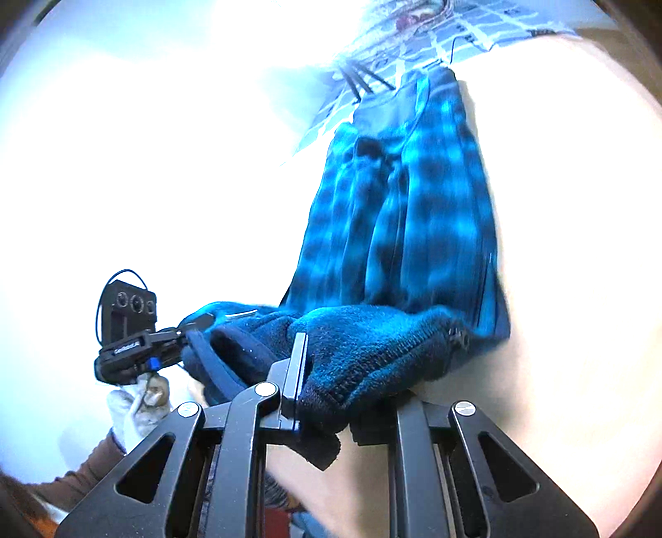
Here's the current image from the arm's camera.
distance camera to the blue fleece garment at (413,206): 24 centimeters
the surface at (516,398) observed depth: 13 centimeters
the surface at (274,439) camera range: 7 centimeters
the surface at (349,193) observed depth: 33 centimeters
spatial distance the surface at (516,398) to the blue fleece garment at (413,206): 20 centimeters
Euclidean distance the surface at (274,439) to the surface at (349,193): 31 centimeters
